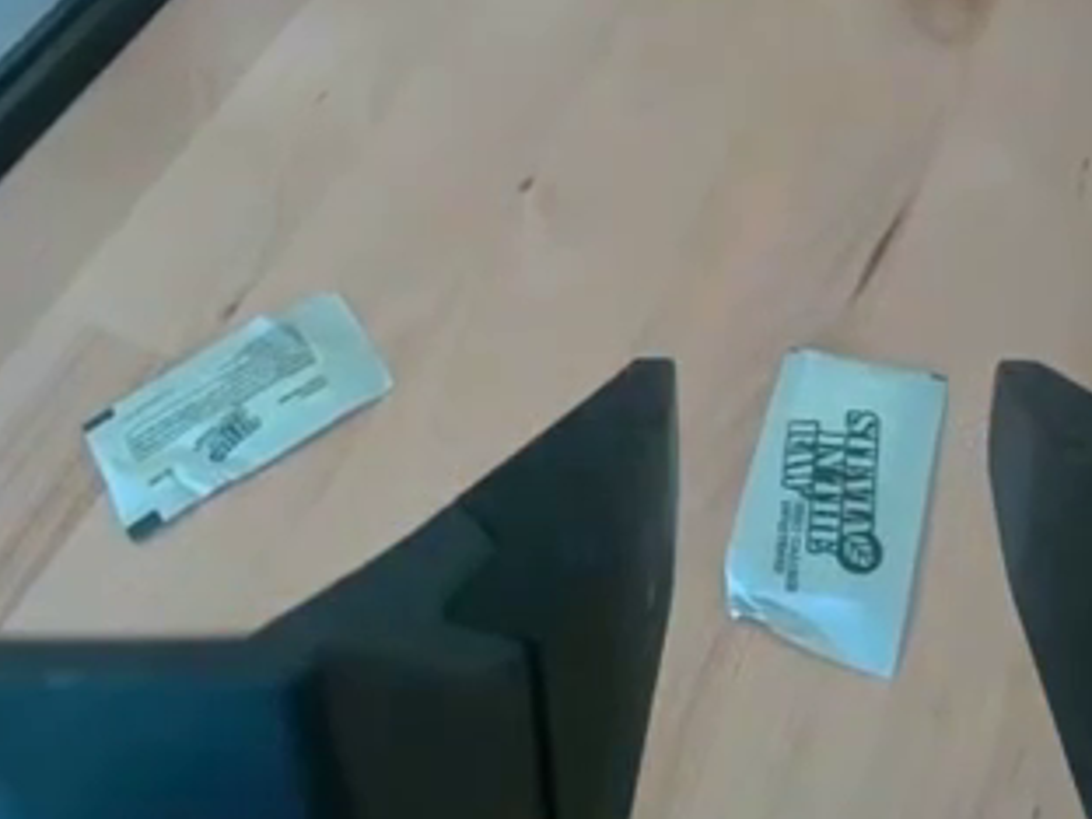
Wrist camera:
Between the pale green paper packet at (x=292, y=372) and the white packet at (x=820, y=558), which would max() with key set to pixel x return, the white packet at (x=820, y=558) or the pale green paper packet at (x=292, y=372)?
[A] the pale green paper packet
[B] the white packet
=> [B]
Would pulling the pale green paper packet at (x=292, y=372) toward the white packet at (x=820, y=558) mean dragging it to the left in the image?
[A] yes
[B] no
=> [B]
